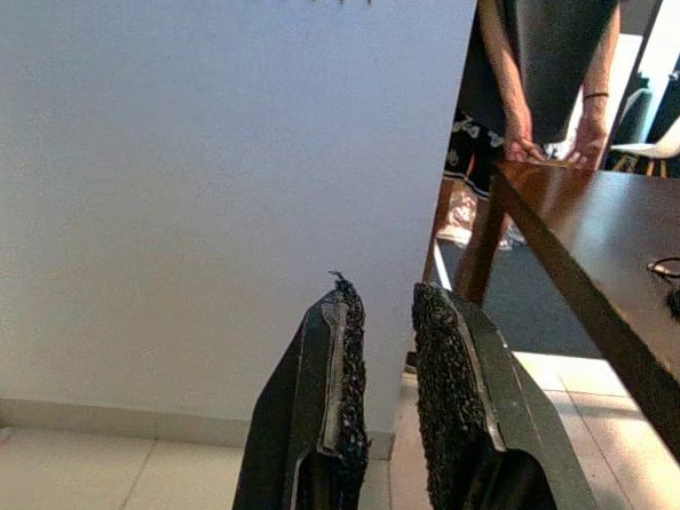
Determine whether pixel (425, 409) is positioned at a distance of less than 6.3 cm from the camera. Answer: no
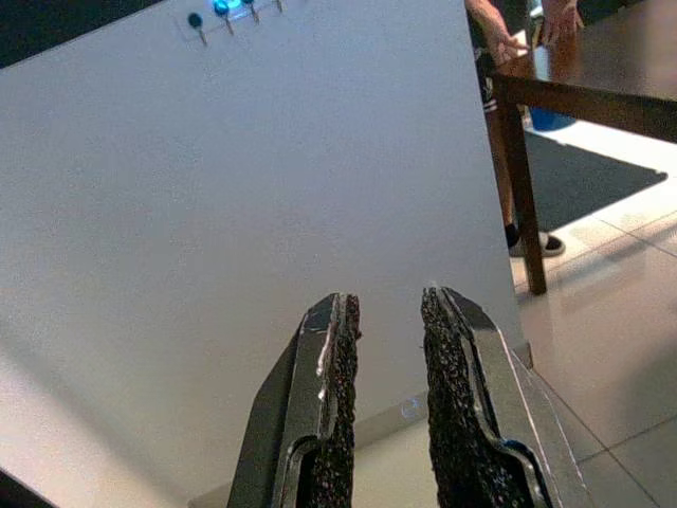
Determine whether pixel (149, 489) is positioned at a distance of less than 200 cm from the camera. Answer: yes
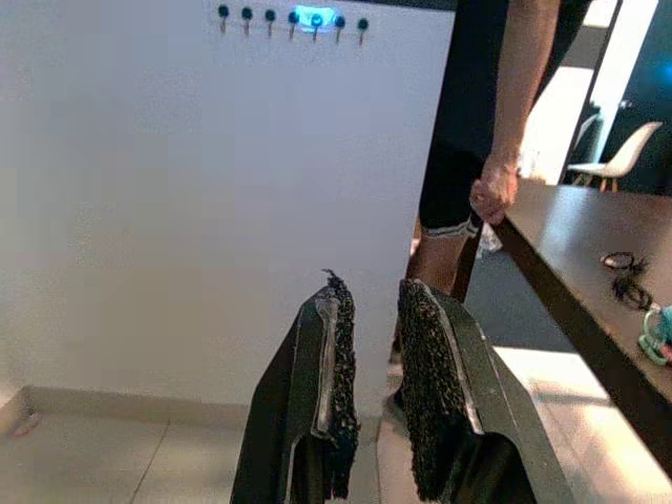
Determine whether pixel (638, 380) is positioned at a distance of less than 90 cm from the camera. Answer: yes
